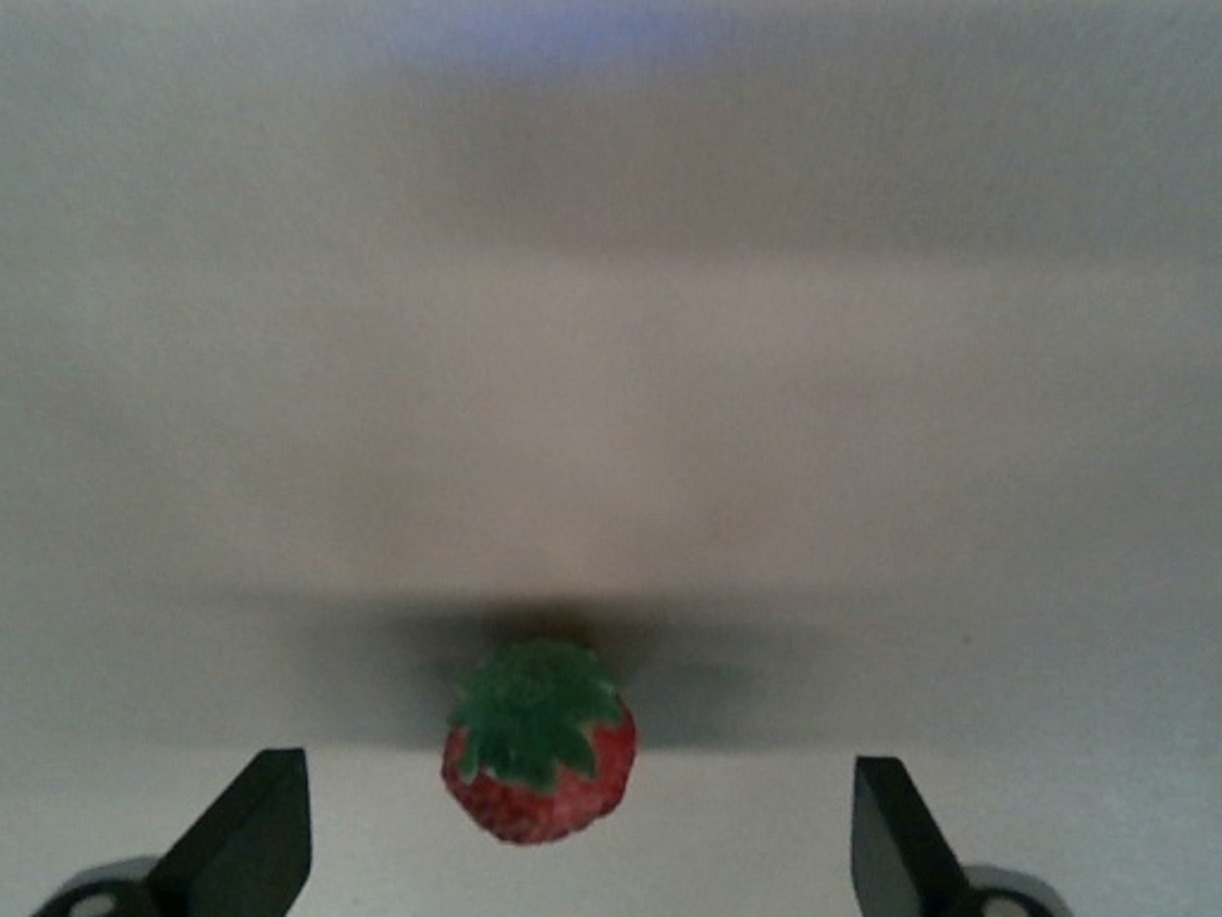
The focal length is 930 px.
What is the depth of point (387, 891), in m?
0.199
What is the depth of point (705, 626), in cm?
16.4
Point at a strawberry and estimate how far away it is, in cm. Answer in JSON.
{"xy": [540, 743], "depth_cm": 14.2}
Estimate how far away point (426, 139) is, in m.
0.125
